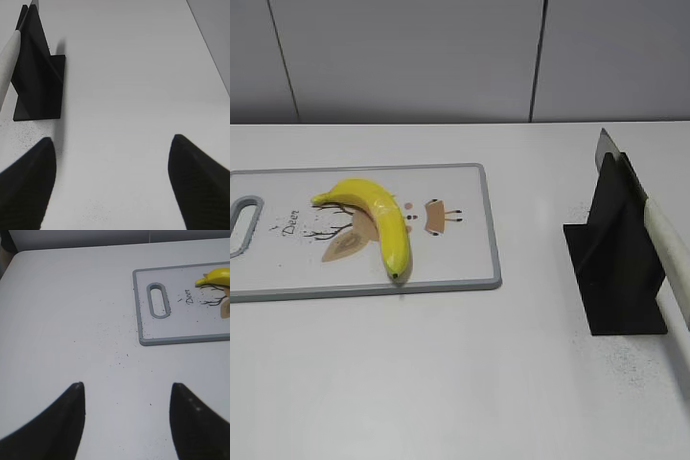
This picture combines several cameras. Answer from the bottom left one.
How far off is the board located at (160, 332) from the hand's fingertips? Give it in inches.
12.6 inches
